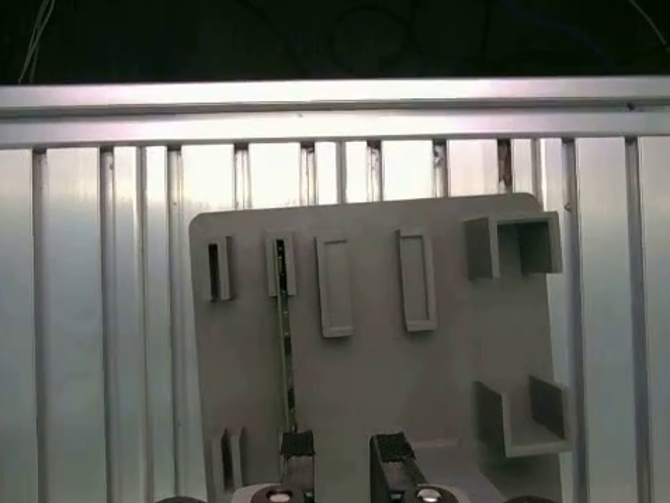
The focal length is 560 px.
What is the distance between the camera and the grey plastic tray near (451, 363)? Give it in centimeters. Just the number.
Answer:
32.8
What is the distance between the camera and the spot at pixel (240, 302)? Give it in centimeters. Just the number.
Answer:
31.9
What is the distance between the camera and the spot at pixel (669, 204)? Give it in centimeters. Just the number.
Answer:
34.8
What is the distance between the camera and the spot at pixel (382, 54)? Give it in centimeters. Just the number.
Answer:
118.2
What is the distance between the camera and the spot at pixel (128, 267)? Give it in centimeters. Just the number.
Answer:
32.3
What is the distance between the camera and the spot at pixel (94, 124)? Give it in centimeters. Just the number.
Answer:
32.2
